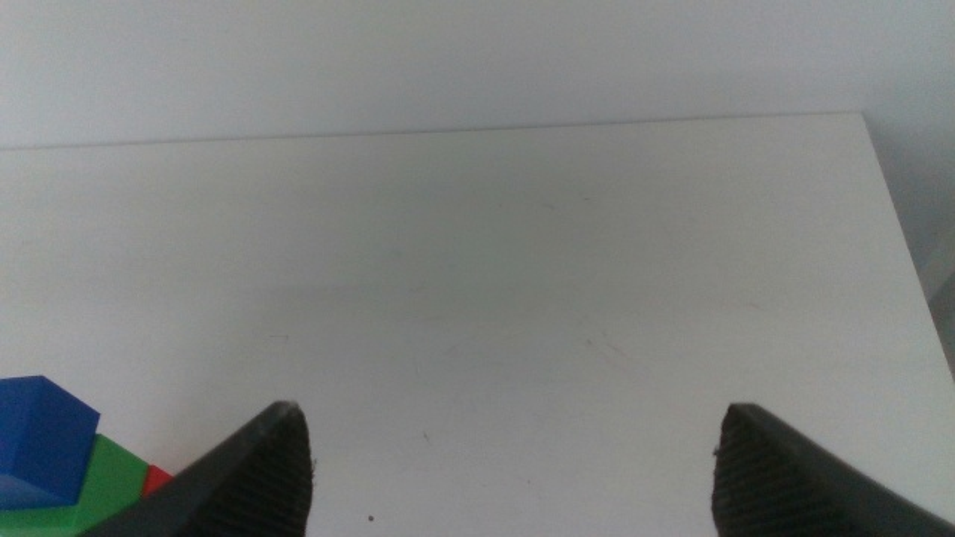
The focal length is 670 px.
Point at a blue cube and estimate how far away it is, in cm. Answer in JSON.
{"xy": [48, 419], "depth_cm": 33.4}
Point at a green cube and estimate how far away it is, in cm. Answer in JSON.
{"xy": [114, 478], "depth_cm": 36.7}
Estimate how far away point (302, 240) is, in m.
0.563
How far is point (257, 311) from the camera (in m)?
0.526
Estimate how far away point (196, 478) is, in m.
0.088
